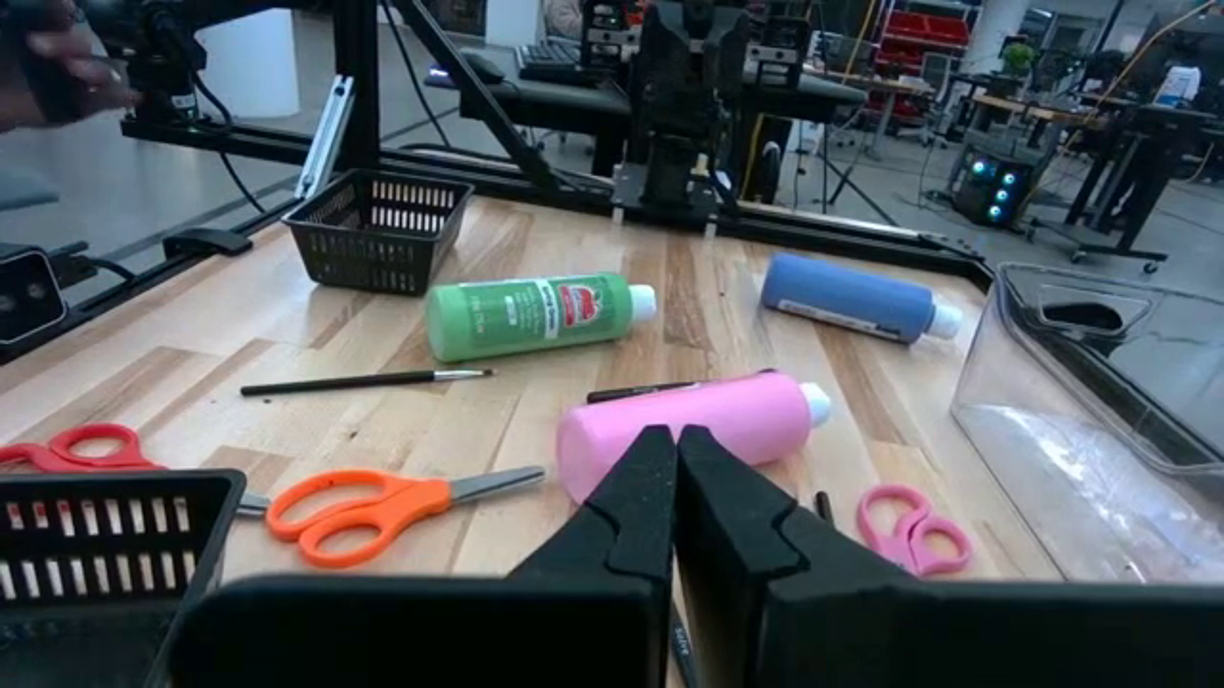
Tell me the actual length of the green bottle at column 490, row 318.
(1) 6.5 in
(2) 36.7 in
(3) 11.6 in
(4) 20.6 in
1
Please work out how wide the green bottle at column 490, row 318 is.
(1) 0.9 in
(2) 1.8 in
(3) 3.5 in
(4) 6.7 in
2
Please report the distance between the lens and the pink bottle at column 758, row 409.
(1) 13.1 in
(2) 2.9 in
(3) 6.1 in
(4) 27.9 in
1
